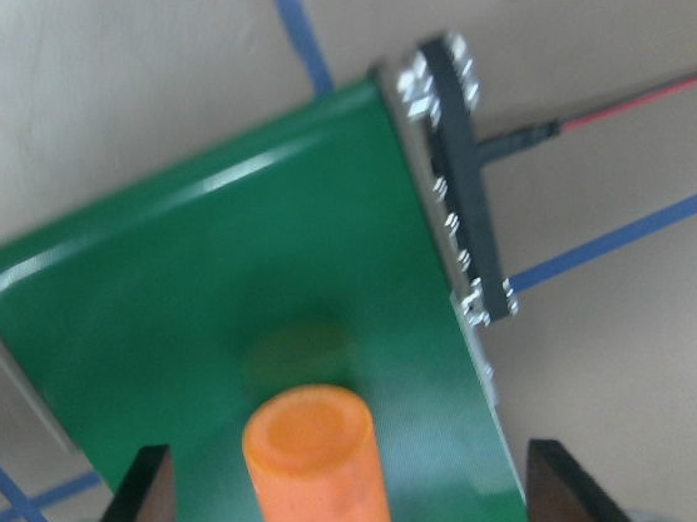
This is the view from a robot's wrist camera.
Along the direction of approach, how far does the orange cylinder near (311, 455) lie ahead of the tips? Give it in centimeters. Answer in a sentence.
The approach depth from the fingertips to the orange cylinder near (311, 455) is about 3 centimeters.
